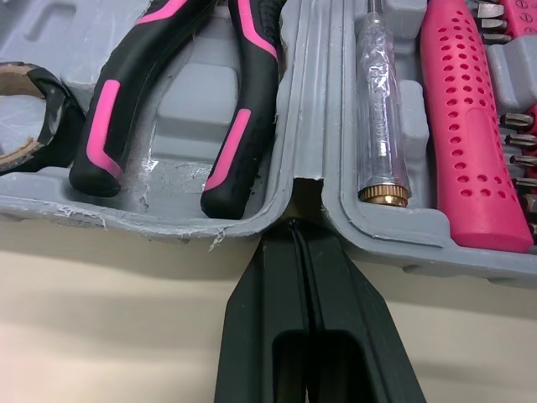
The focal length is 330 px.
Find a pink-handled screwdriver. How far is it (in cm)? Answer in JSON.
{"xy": [469, 125], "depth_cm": 9.7}
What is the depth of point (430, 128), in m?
0.106
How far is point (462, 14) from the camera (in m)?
0.118
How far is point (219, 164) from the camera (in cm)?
8.7
